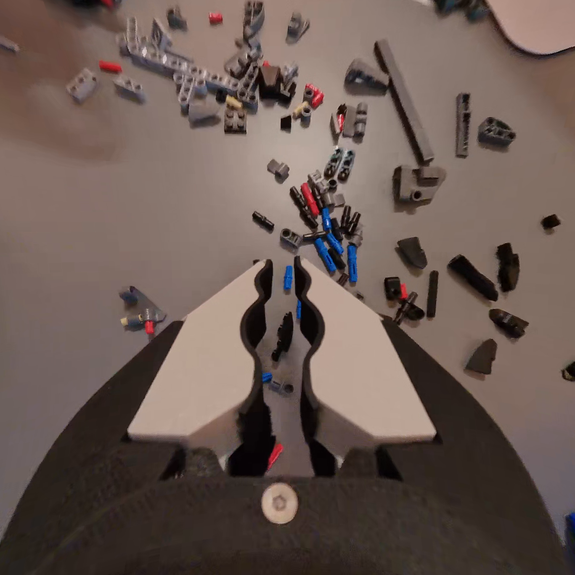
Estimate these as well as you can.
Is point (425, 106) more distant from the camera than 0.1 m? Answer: Yep
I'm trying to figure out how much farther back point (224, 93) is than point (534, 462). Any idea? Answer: Point (224, 93) is more remote from the camera than point (534, 462) by 0.033 m.
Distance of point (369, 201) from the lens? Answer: Point (369, 201) lies at roughly 0.219 m from the camera.
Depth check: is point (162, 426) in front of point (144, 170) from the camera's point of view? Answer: Yep
